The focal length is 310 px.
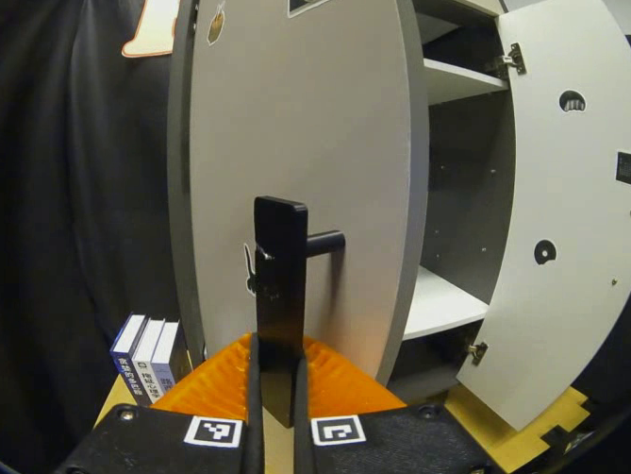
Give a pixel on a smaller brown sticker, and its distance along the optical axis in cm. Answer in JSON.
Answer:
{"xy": [216, 24], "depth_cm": 17.9}

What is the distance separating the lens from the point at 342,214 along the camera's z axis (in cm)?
11.9

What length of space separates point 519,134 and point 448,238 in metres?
0.294

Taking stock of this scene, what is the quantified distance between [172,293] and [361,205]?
0.748m

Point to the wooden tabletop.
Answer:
[510,437]

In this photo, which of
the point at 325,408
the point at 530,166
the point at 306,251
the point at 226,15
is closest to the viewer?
the point at 325,408

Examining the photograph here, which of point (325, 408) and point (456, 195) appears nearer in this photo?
point (325, 408)

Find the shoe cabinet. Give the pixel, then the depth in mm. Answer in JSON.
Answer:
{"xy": [454, 144], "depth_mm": 544}

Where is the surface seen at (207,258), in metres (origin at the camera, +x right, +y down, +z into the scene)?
(-0.097, 0.023, 0.260)

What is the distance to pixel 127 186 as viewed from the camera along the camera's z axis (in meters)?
0.605

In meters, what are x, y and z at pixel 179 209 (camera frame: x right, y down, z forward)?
(-0.132, -0.029, 0.271)

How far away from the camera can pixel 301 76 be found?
0.120 meters

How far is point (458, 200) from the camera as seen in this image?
55.7 cm

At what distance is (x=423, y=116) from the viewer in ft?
0.285

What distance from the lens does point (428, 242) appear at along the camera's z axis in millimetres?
671

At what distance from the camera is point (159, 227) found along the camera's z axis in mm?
660

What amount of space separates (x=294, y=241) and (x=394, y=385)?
1.867 ft

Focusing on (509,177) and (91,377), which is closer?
(509,177)

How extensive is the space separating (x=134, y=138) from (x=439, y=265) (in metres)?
0.773

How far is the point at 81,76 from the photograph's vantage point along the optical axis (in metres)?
0.470
